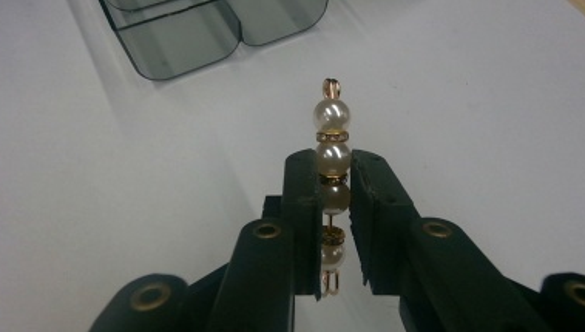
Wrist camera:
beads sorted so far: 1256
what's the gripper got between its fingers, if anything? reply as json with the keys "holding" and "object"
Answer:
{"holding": true, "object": "beaded piece with pearly beads and gold-coloured parts"}
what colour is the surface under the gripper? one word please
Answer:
white
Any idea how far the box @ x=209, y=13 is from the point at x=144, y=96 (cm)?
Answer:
Approximately 6.2cm.
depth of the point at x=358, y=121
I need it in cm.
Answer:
Looks like 19.3cm.
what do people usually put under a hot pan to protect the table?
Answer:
a trivet or heatproof mat
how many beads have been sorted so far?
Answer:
1256 beads have been sorted so far.
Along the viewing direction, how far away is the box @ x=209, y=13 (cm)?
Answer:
Maybe 16.7cm.
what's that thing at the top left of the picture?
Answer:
it's a see-through greyish plastic tray with compartments.
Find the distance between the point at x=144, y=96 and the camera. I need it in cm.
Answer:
Somewhere near 19.2cm.
